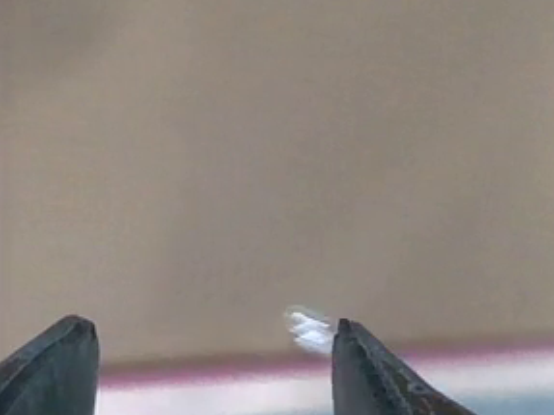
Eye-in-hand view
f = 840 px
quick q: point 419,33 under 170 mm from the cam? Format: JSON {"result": false}
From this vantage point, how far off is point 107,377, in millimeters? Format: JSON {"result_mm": 267}
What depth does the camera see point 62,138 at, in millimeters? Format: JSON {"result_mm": 238}
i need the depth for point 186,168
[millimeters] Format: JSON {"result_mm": 253}
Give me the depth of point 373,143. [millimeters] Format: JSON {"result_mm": 271}
